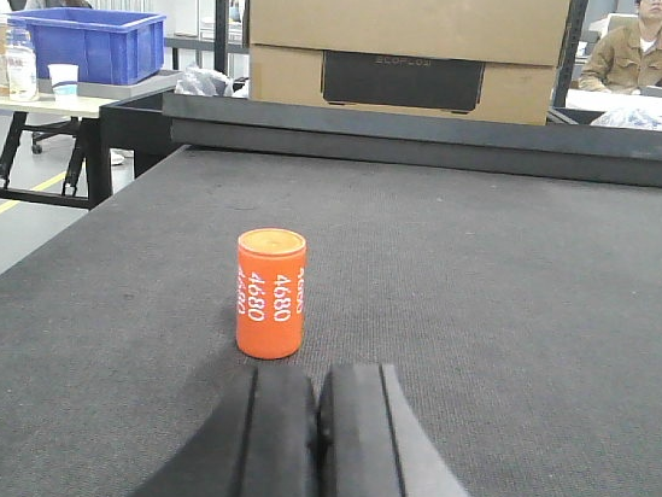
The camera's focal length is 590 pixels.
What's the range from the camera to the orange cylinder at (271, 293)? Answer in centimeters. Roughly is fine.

38

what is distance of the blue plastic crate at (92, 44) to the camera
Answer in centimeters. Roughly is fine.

133

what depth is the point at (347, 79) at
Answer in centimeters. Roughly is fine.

88

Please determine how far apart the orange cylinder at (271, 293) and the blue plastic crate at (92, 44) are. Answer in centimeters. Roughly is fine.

119

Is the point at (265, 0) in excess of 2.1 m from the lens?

no

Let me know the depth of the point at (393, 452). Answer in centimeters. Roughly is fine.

8

